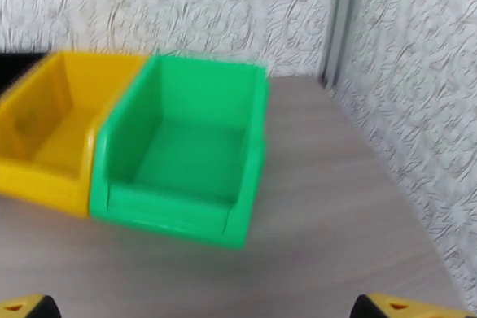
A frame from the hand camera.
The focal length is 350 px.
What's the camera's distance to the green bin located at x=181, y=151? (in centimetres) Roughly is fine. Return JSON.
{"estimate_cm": 35}

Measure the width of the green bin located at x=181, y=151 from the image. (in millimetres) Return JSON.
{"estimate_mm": 120}

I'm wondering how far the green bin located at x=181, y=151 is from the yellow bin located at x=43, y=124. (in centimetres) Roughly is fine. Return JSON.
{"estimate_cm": 16}

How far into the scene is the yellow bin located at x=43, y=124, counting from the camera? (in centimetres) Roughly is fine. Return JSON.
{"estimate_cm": 34}

